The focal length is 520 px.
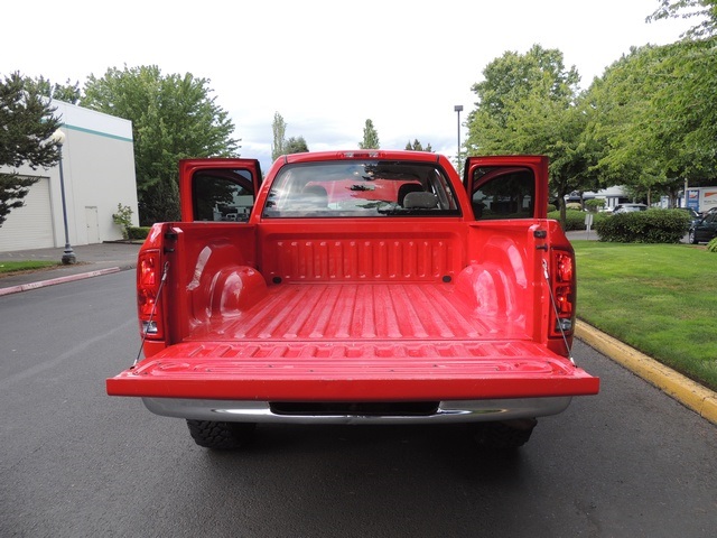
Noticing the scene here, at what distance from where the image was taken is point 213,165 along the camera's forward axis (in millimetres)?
4734

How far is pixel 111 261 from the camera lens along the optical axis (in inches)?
713

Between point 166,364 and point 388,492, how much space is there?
1.38 meters

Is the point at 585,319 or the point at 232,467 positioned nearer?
the point at 232,467

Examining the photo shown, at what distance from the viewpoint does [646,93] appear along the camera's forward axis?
345 inches

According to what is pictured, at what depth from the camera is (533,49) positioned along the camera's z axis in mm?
38781

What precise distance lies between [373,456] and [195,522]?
1.14 m

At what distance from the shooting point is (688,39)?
7.94m

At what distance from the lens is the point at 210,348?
267cm

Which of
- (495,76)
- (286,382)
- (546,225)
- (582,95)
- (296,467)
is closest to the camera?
(286,382)

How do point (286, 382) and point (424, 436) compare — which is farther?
point (424, 436)

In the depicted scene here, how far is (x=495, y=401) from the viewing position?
226cm

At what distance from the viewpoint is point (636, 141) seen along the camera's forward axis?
29.6 feet

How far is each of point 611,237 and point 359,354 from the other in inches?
771

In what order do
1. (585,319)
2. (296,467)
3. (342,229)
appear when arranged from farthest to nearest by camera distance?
(585,319) > (342,229) > (296,467)

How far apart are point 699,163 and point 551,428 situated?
7.55m

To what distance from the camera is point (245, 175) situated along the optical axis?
16.1 ft

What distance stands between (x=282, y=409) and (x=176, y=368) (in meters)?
0.52

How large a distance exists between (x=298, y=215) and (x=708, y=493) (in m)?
3.28

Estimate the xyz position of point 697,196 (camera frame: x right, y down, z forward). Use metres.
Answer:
(24.35, -5.19, 37.38)

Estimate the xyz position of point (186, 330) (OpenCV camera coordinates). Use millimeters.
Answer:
(-936, 332, 2832)

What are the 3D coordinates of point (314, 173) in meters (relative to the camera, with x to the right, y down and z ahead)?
(-0.39, -0.84, 4.57)

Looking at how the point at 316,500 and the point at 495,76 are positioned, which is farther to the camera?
the point at 495,76
